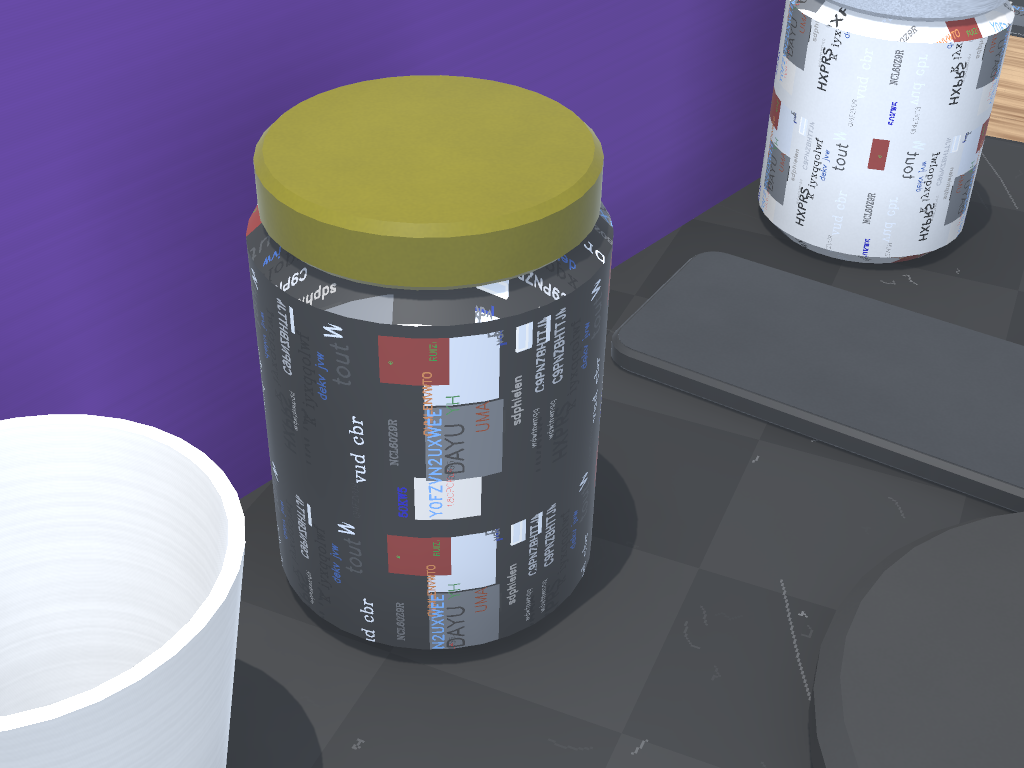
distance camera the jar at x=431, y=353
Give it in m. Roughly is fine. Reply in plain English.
Maybe 0.27 m.

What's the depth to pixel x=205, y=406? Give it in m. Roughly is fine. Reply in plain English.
Somewhere near 0.35 m.

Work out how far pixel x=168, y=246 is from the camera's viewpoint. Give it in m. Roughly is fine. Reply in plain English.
Roughly 0.32 m from the viewpoint.

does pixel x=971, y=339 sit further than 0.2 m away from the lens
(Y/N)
Y

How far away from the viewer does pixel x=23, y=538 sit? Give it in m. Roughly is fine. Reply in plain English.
0.28 m or so.

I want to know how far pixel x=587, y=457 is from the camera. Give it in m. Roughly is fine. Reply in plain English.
About 0.32 m.

